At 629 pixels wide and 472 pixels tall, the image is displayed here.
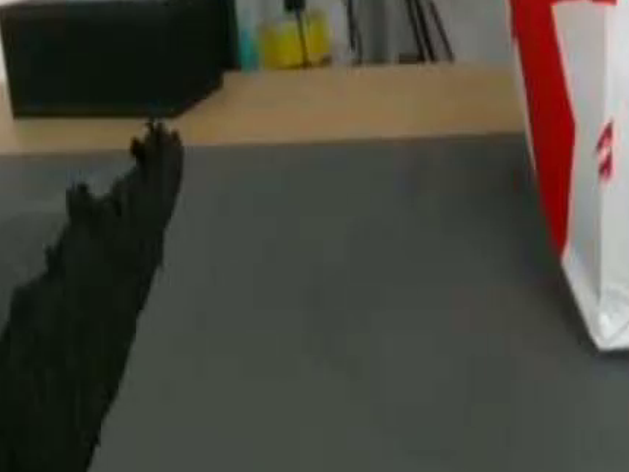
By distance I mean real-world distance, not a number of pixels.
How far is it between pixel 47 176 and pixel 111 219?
23.57 inches

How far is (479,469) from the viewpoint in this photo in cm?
31.9

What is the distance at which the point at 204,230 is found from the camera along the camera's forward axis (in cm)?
54.2

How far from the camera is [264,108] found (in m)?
0.785

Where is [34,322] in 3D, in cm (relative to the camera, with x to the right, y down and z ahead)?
(-3.2, 0.7, 8.9)

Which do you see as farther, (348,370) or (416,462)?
(348,370)

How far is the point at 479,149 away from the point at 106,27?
1.355 ft

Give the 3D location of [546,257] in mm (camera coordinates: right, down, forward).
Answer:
(151, 11, 452)

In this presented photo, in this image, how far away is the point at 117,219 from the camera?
10.8cm

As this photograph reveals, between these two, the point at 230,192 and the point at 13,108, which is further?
the point at 13,108

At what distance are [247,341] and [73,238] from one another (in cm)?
32.7

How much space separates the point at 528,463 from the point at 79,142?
554 mm

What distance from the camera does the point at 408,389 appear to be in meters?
0.369

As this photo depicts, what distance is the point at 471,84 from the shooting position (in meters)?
0.791

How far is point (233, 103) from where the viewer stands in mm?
819

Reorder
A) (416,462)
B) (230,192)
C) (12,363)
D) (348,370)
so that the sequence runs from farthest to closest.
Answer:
1. (230,192)
2. (348,370)
3. (416,462)
4. (12,363)

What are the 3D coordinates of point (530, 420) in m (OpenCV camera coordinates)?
(0.103, 0.066, 0.337)

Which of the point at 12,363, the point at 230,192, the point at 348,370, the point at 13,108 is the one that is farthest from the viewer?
the point at 13,108

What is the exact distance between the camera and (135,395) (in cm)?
39.6

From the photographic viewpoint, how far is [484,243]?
1.576ft

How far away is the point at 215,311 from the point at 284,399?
9.1cm
